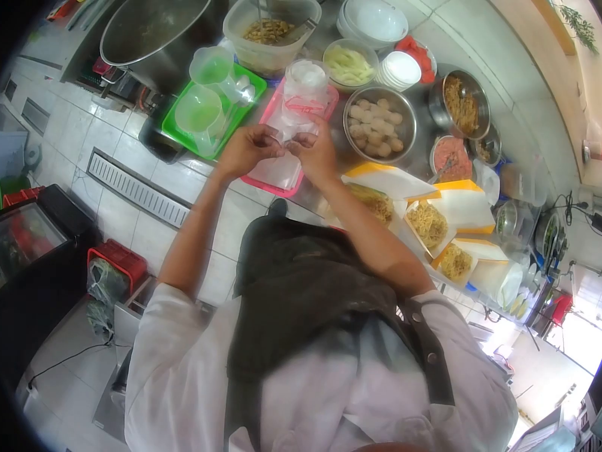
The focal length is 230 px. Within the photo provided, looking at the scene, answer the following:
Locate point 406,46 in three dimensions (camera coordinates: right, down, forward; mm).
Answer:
(253, -467, 413)

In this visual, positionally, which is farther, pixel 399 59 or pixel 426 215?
pixel 426 215

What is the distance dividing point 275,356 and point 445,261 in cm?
71.9

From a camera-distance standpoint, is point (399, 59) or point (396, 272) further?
point (399, 59)

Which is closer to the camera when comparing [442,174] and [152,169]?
[442,174]

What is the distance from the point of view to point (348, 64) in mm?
431

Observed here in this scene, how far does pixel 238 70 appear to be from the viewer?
44.8 centimetres

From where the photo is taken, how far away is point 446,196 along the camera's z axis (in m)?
0.567

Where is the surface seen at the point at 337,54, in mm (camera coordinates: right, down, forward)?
(70, -385, 409)

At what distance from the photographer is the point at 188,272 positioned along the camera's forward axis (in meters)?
0.380

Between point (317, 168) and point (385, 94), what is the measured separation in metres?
0.323

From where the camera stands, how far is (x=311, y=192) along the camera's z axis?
599 mm

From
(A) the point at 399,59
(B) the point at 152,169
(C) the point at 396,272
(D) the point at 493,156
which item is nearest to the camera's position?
(C) the point at 396,272

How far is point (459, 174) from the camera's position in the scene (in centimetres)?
54.3

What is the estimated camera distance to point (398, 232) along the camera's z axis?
676mm

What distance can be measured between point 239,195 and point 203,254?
1.090m

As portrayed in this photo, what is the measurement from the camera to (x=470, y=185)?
0.453 metres

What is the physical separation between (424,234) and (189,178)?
1.316 metres

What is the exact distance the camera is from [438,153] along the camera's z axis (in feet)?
1.799

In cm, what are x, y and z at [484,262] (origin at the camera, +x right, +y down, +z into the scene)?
(67.6, 13.8, 65.1)

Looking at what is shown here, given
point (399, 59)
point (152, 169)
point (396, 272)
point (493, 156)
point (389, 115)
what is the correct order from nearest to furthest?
point (396, 272)
point (399, 59)
point (389, 115)
point (493, 156)
point (152, 169)

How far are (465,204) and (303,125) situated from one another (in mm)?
482

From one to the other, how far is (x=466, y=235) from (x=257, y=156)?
26.11 inches
